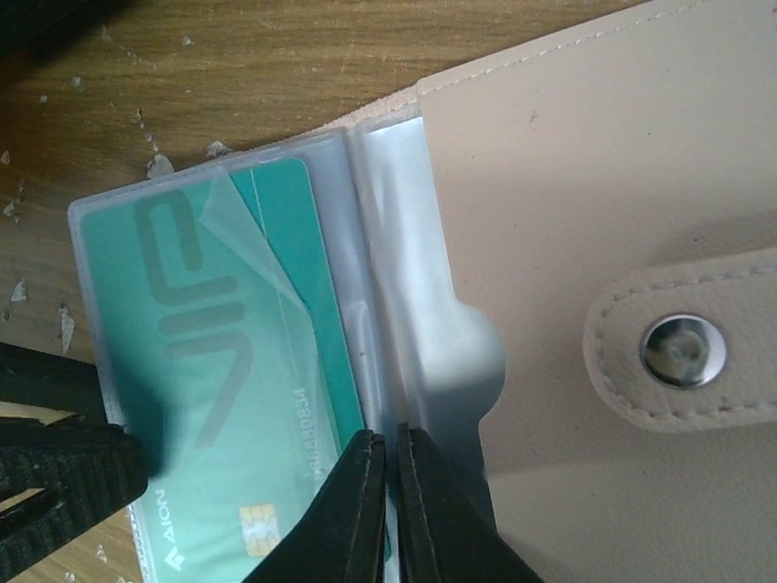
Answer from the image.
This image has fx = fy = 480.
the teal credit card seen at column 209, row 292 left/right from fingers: left: 3.9cm
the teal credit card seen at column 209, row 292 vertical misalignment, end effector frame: up: 2.7cm
